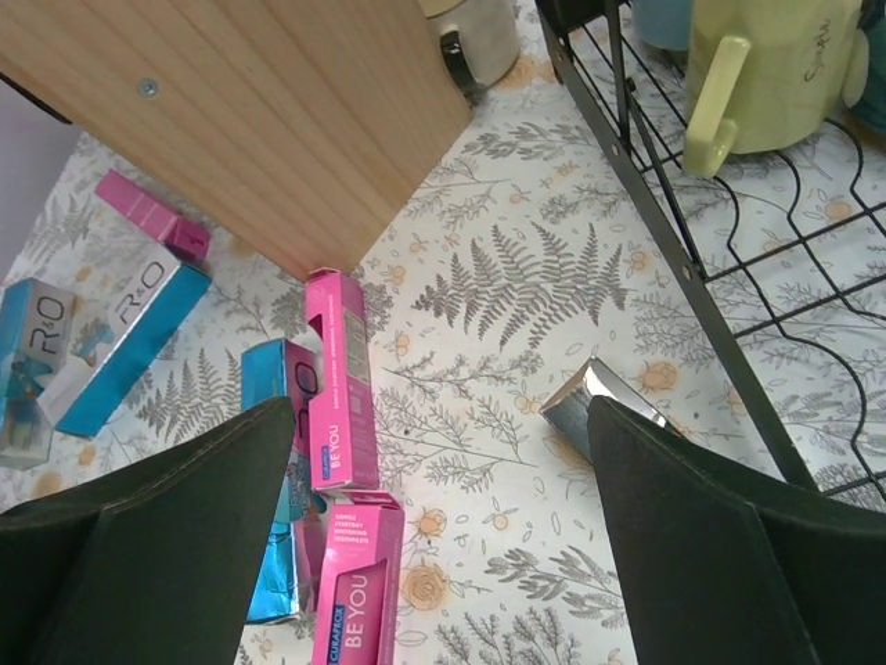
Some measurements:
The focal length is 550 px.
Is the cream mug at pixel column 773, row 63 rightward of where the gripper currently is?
Yep.
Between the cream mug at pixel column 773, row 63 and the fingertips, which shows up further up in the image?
In the image, the cream mug at pixel column 773, row 63 appears further up.
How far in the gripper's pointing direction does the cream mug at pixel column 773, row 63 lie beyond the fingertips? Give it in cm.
The cream mug at pixel column 773, row 63: 19.9cm.
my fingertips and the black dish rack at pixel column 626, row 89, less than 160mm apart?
Nope.
